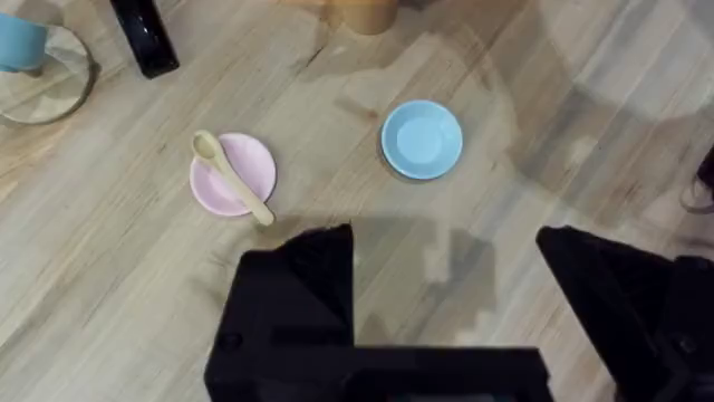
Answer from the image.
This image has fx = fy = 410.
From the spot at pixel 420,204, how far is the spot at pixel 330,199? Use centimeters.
Approx. 9 cm
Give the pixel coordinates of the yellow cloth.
No yellow cloth in view, so I can't say.
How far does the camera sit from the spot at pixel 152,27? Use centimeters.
Approx. 38 cm
